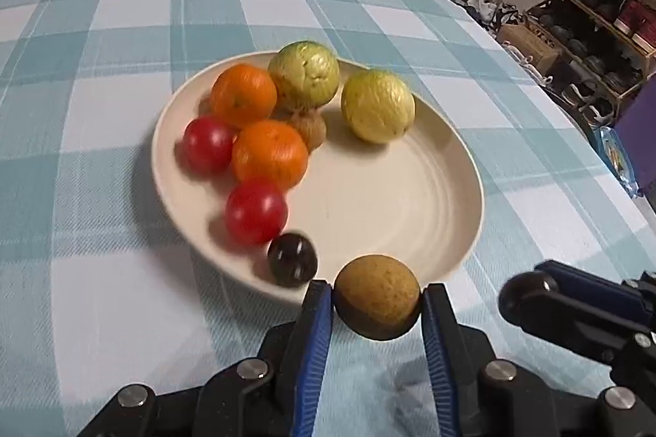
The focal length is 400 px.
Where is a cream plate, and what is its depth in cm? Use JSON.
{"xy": [406, 199], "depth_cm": 27.4}
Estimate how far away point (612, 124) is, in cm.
155.6
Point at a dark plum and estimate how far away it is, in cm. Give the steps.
Position in the image: (292, 258)
Edges: (269, 267), (316, 251)
Apparent size = √((316 - 269)² + (267 - 251)²) = 50 px
Physical size ≈ 2.4 cm
Distance from the camera = focal length · physical size / apparent size = 400 · 2.4 / 50 = 19.2 cm
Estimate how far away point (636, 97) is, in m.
1.421
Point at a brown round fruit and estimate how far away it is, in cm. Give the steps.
Position in the image: (378, 295)
Edges: (371, 339), (382, 255)
Apparent size = √((382 - 371)² + (339 - 255)²) = 85 px
Physical size ≈ 2.7 cm
Distance from the camera = focal length · physical size / apparent size = 400 · 2.7 / 85 = 12.7 cm
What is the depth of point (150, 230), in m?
0.194
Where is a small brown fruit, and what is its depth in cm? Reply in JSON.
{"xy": [310, 126], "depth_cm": 25.5}
